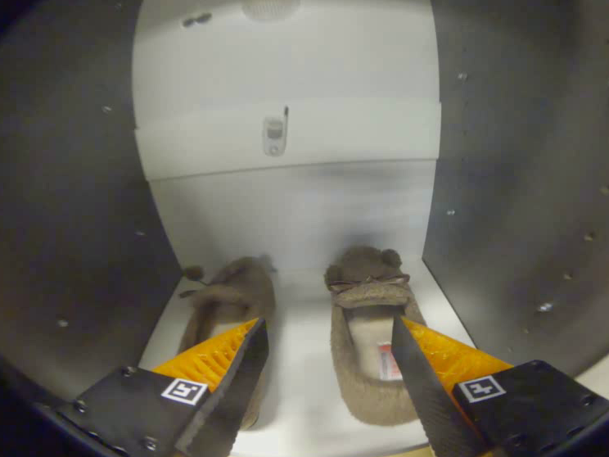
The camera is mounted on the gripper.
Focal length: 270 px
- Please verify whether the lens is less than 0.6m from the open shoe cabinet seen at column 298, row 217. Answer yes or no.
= Yes
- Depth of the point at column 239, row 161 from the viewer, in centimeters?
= 27.8
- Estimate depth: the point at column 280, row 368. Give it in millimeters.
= 216
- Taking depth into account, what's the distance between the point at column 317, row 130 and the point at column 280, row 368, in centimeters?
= 26.8
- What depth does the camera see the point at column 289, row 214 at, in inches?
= 12.3
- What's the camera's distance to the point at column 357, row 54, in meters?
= 0.213
